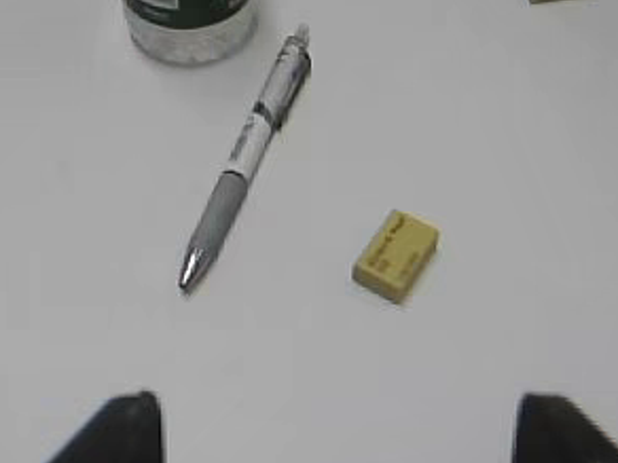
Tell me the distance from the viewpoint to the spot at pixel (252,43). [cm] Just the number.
48.1

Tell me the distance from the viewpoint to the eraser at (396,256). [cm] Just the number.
40.1

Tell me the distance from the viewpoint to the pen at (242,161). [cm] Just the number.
42.9

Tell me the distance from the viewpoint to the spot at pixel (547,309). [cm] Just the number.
40.1

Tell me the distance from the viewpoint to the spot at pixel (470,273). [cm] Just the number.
41.0

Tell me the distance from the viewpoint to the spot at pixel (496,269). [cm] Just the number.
41.1

